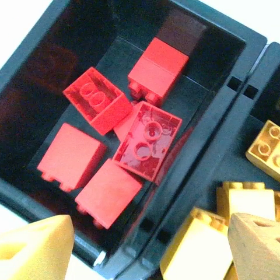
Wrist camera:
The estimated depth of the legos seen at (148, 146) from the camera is 163 mm.
